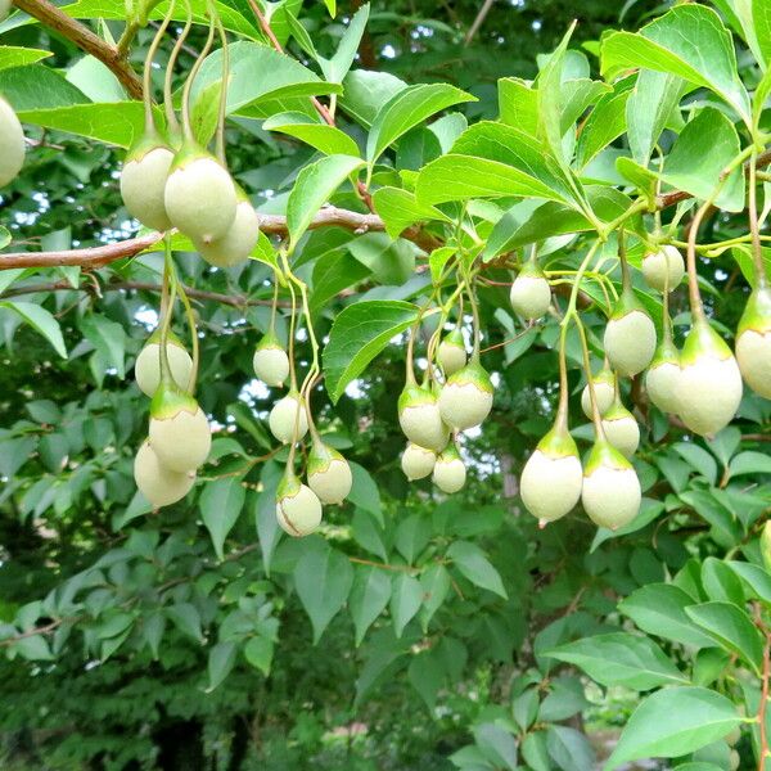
Out of the drooping stem at pixel [222, 91] and the fruit calyx at pixel [171, 401], which one is the farther away?
a. the fruit calyx
b. the drooping stem
Answer: a. the fruit calyx
Does the camera see pixel [681, 27] from a shorter distance than pixel [174, 198]?
a. No
b. Yes
Answer: a. No
How far does the green leaf at pixel [681, 53] lie from the point of view of this shot?
a. 220 millimeters
b. 139 millimeters
Answer: a. 220 millimeters
Distance from the green unripe fruit at pixel [708, 382] to the drooping stem at pixel [222, 91]?
a. 66 millimeters
b. 93 millimeters
c. 47 millimeters
Answer: b. 93 millimeters
Answer this for the image: the green unripe fruit at pixel [708, 382] closer to the camera than pixel [244, 0]?
a. No
b. Yes
Answer: b. Yes
Pixel [550, 134] is how far from the camera?
a. 217 millimeters
b. 47 millimeters
c. 101 millimeters
d. 468 millimeters
Answer: a. 217 millimeters
Between pixel [681, 27] and the green leaf at pixel [681, 53], what's the distance? No need to be exact.
Answer: 4 millimeters
